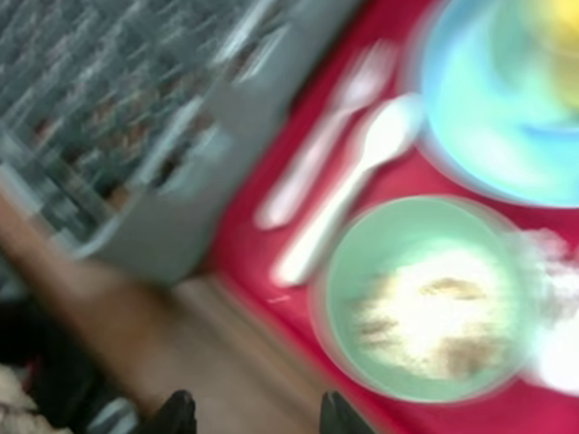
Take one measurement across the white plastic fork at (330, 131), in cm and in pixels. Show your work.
True size ~ 17.1 cm
Edge pixels: (266, 228), (390, 42)
Size in pixels = sqrt((390 - 266)**2 + (228 - 42)**2) = 224 px
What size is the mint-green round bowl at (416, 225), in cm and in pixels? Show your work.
True size ~ 13.0 cm
Edge pixels: (319, 299), (537, 299)
Size in pixels = 537 - 319 = 218 px
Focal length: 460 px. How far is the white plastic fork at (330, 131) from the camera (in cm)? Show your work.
Distance = focal length * true size / size in pixels = 460 * 17.1 / 224 = 35.1 cm
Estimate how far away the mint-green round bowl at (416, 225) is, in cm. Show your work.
Distance = focal length * true size / size in pixels = 460 * 13.0 / 218 = 27.4 cm
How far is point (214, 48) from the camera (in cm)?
41.2
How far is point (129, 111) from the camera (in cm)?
43.5
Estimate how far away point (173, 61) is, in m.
0.426
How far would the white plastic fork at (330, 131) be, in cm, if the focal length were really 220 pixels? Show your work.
Distance = focal length * true size / size in pixels = 220 * 17.1 / 224 = 16.8 cm
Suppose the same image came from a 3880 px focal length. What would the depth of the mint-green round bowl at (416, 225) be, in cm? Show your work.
Distance = focal length * true size / size in pixels = 3880 * 13.0 / 218 = 231.4 cm
